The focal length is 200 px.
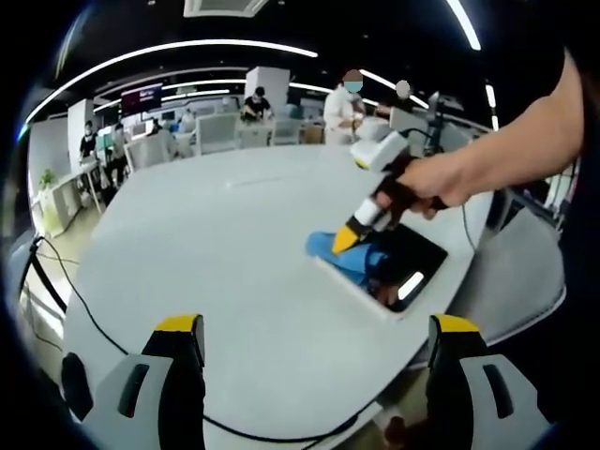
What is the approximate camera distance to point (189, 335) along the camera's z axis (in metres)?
0.07

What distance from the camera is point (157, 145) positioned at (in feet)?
4.54

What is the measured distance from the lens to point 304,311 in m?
0.23

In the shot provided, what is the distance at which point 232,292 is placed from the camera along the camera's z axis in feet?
0.80

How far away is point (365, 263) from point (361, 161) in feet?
0.46

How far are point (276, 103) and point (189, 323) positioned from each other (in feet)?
17.73

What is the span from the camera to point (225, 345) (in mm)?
179

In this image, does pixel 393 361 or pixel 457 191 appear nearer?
pixel 393 361

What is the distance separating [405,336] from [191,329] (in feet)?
0.76

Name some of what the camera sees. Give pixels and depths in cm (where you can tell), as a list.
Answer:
- blue cleaning cloth (343, 257): 28.2 cm
- big white table (217, 253): 30.8 cm
- mirror (389, 272)

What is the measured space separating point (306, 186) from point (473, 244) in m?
0.52

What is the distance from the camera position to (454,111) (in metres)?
3.79

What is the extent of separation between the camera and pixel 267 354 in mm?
178

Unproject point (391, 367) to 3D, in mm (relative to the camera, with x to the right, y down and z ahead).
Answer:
(89, 152, 167)

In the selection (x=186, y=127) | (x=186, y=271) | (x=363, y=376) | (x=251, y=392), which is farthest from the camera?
(x=186, y=127)

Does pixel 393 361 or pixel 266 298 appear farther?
pixel 266 298

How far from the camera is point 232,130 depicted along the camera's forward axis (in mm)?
1757

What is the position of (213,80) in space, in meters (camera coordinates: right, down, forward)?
(-2.616, -4.008, 3.735)
